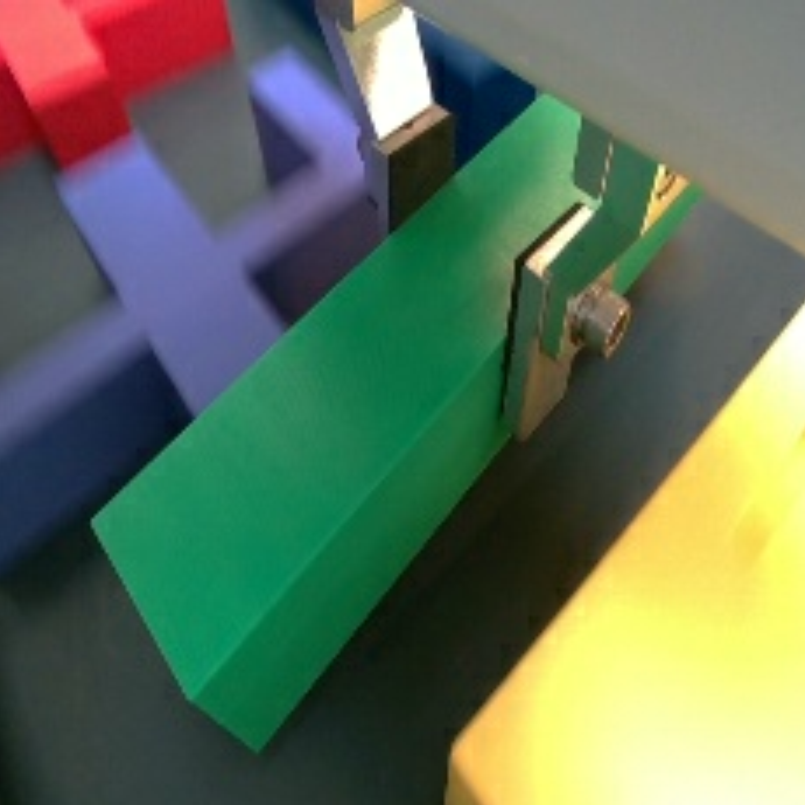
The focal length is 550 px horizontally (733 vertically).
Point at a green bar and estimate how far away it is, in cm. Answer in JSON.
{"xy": [348, 467], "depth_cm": 10.8}
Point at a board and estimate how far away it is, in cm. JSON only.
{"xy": [708, 666], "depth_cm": 9.2}
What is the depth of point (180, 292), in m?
0.16
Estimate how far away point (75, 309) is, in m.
0.20
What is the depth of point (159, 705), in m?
0.14
